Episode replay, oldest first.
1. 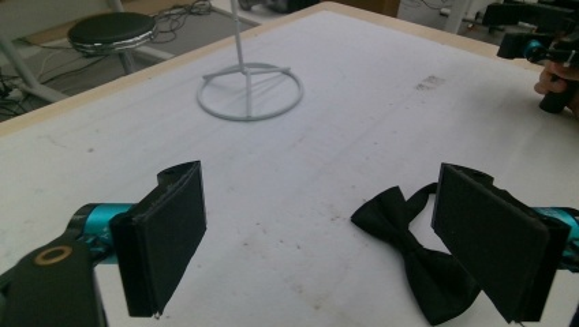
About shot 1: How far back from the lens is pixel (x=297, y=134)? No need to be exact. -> 13 inches.
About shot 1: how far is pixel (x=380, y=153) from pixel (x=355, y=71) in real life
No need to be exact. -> 7 inches.
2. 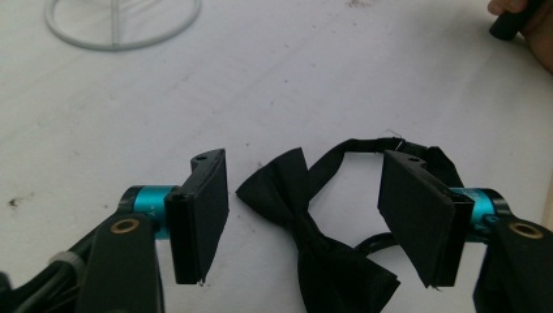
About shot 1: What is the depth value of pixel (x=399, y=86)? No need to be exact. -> 16 inches.
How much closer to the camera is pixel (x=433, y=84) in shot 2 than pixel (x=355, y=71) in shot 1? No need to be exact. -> 7 inches.
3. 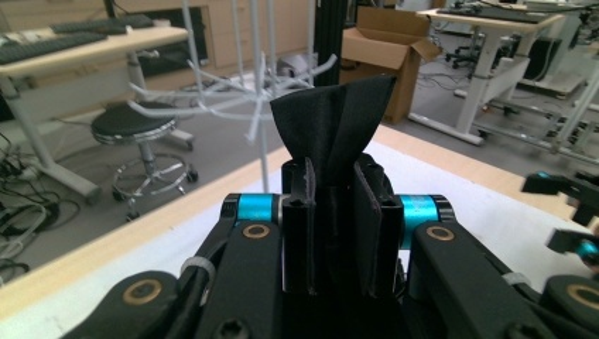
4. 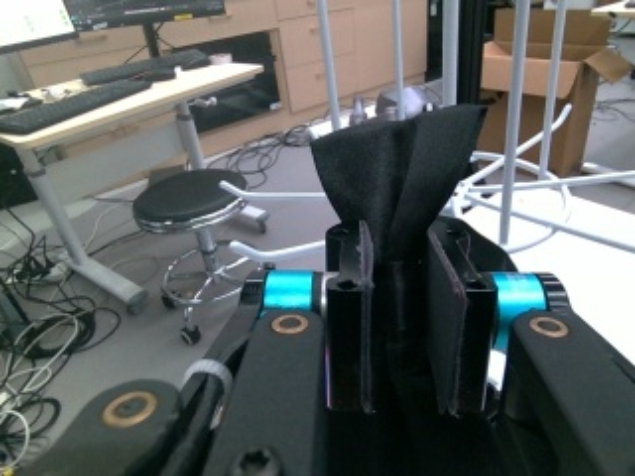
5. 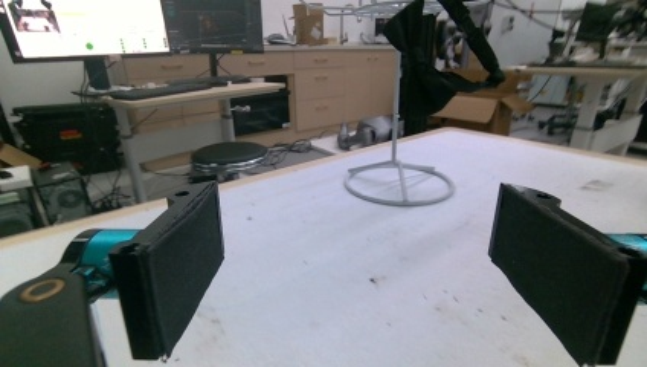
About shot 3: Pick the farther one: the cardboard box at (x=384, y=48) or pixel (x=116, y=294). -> The cardboard box at (x=384, y=48).
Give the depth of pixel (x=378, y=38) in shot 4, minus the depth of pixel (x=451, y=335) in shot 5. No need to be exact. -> 111 inches.
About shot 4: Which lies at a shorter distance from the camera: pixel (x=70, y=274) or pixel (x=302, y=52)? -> Pixel (x=70, y=274).
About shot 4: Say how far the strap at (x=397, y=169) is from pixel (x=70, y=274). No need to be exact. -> 74 inches.
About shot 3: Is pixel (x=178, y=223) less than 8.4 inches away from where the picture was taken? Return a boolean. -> False
